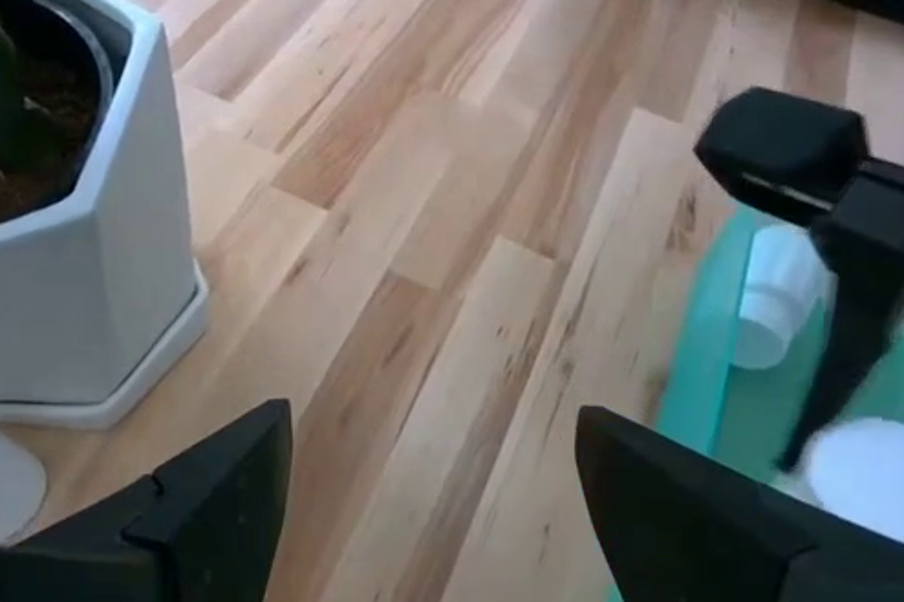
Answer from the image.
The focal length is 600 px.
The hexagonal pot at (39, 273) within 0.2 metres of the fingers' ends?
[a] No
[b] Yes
b
